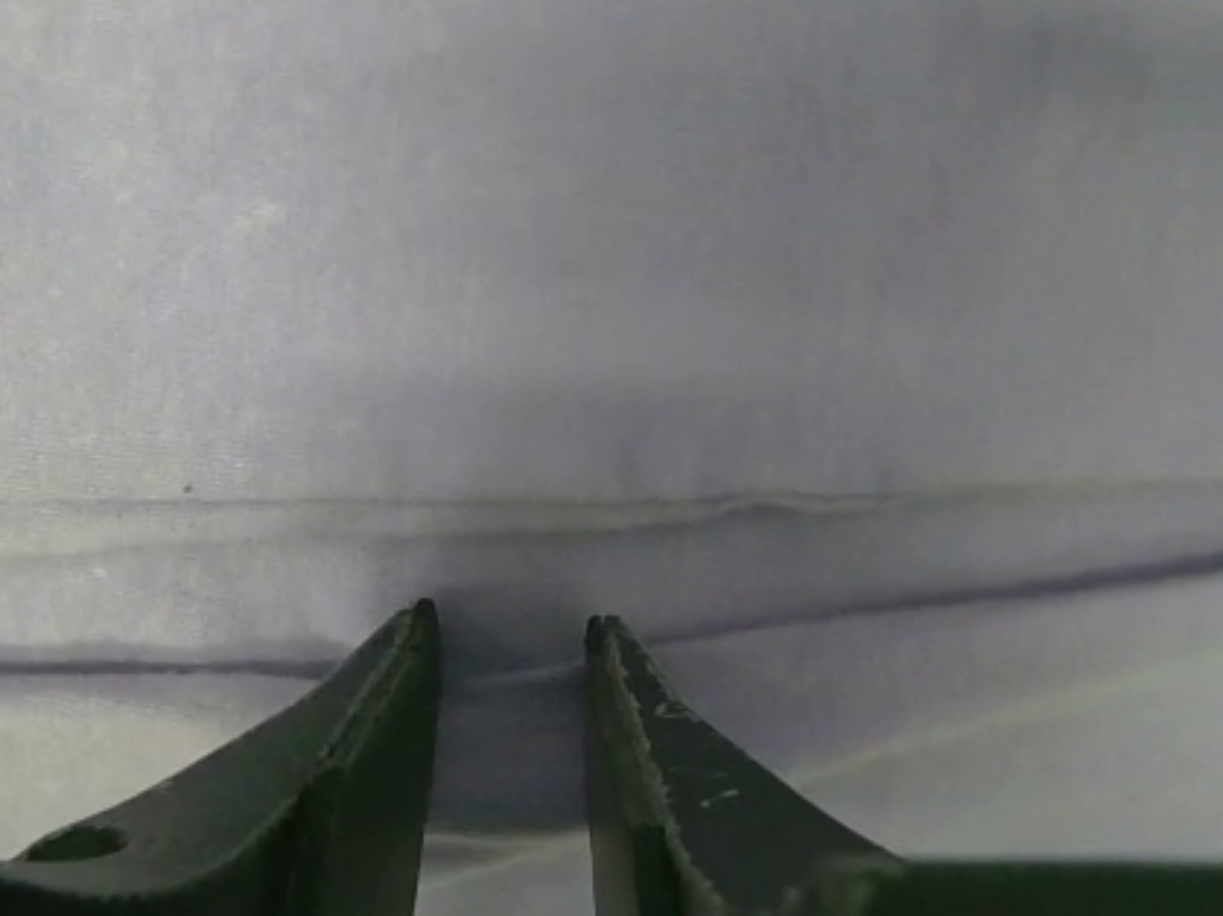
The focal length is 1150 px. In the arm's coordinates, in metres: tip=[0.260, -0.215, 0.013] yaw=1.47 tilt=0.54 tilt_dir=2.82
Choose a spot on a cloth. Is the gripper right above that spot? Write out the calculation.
Cloth: pixel (885, 249)
Going straight down, the gripper lands at: (504, 621)
Offset right in the image ≈ 0.047 m
Offset up in the image ≈ 0.050 m
Image right, in the arm's axes = (cos(yaw), sin(yaw)) = (cos(1.47), sin(1.47)) = (0.101, 0.995)
Image up, in the arm's axes = (-sin(yaw), cos(yaw)) = (-0.995, 0.101)
Move = offset right · image right + offset up · image up = 0.047 · (0.101, 0.995) + 0.050 · (-0.995, 0.101) = (-0.045, 0.052) m
New position = tip + move = (0.260, -0.215) + (-0.045, 0.052) = (0.215, -0.163) m
Length of the move = √((-0.045)² + 0.052²) = 0.069 m
Lined up (within 0.02 m)? 0.069 ≥ 0.02, so no
